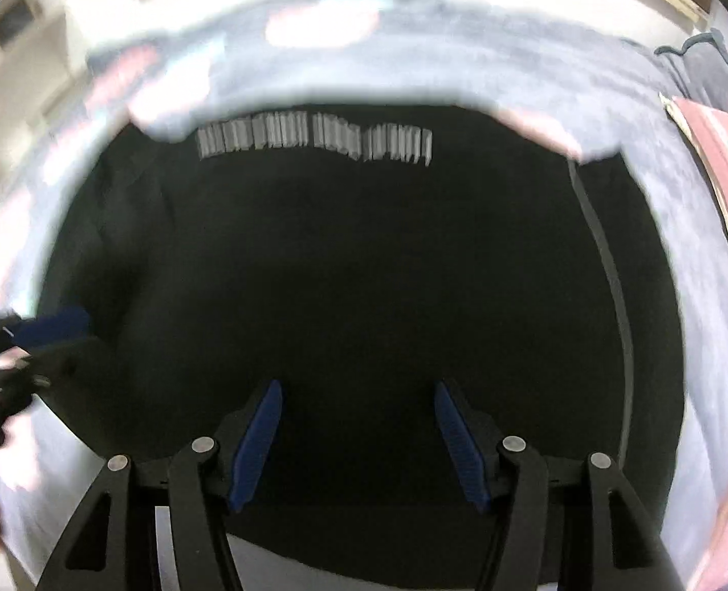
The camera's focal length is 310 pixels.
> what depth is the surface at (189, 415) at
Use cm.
12.5 centimeters
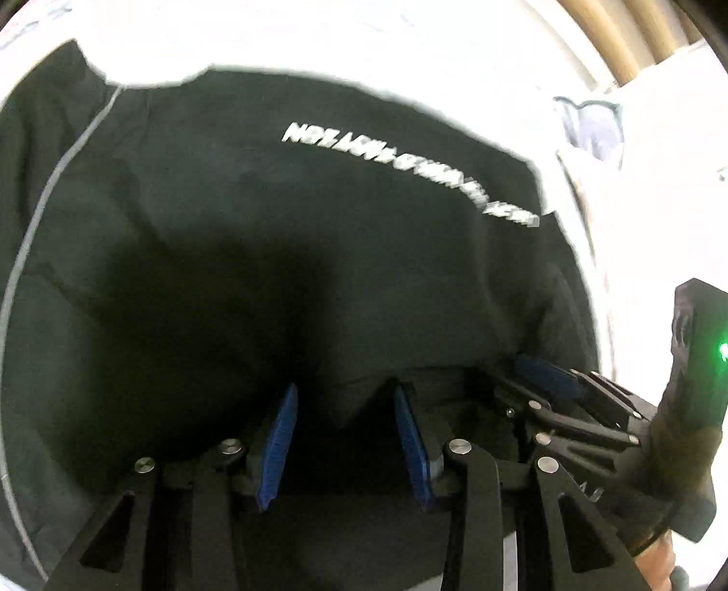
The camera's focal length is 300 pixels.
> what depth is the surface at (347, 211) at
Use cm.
13.2 centimeters
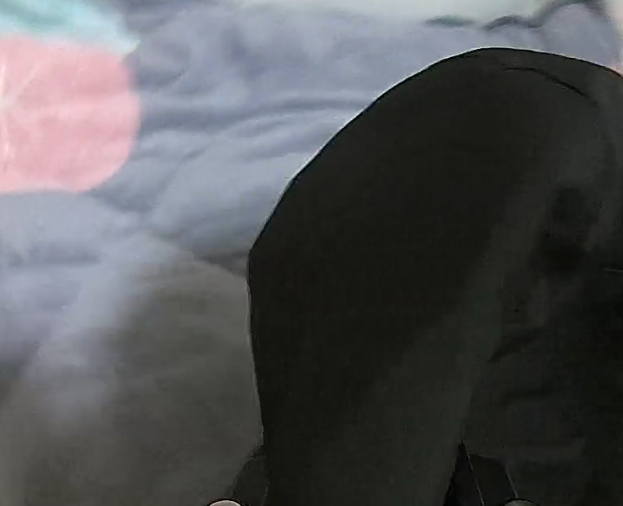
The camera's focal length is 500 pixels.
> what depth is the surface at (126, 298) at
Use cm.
28.9 centimeters
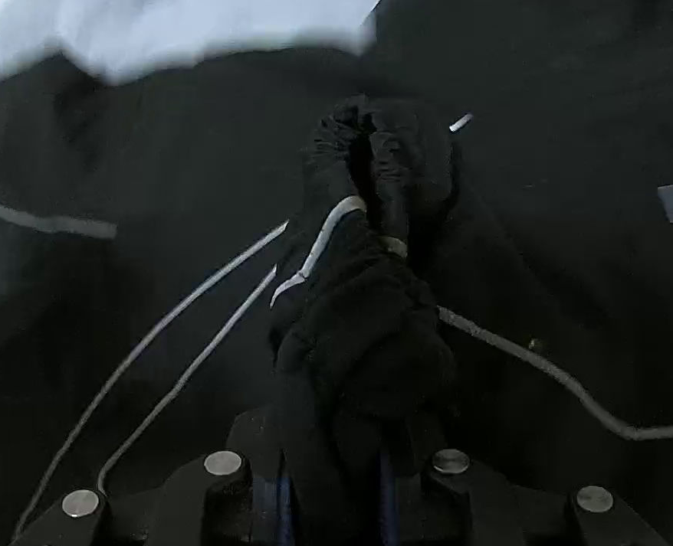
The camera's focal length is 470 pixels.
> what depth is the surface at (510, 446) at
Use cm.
17.2 centimeters
